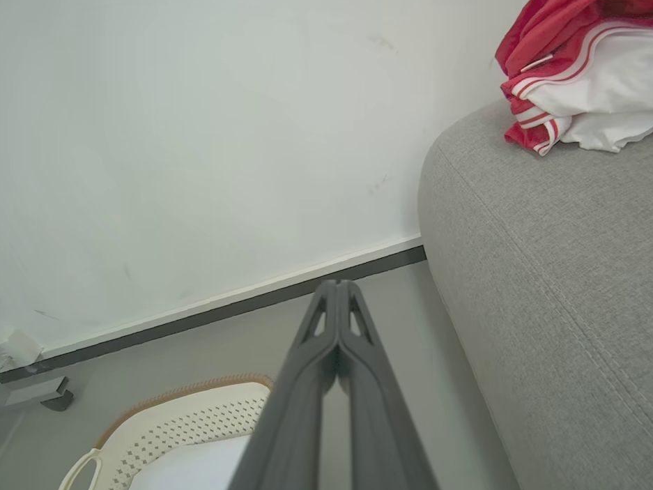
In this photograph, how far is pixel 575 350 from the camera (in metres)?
0.192

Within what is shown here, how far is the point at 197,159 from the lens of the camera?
0.618 meters

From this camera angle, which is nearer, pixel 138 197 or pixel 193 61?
pixel 193 61

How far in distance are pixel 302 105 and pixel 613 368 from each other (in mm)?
534

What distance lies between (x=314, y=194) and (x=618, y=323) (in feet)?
1.763

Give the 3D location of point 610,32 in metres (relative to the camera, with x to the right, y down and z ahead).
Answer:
(0.211, -0.160, 0.244)

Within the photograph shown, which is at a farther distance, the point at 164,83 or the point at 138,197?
the point at 138,197

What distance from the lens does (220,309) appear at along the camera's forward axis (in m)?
0.825

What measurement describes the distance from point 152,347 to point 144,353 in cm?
2.3

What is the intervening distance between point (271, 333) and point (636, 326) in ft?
2.194

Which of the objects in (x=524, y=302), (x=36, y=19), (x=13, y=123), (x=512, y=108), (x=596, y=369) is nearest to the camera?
(x=596, y=369)

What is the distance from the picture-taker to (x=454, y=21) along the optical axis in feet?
1.659

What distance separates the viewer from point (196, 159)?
0.618 m

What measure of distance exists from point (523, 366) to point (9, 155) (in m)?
0.820

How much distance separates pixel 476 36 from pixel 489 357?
1.573ft

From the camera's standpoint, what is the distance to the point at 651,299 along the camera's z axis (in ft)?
0.569

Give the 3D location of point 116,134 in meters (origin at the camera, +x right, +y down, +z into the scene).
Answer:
(-0.350, -0.184, 0.589)

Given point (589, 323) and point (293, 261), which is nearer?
point (589, 323)

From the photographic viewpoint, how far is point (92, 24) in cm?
50.1

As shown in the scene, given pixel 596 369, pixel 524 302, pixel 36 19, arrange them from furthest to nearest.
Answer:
1. pixel 36 19
2. pixel 524 302
3. pixel 596 369

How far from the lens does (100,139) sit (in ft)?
1.943

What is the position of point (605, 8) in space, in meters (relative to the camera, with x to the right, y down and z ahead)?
(0.212, -0.180, 0.248)

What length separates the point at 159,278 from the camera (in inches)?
30.25
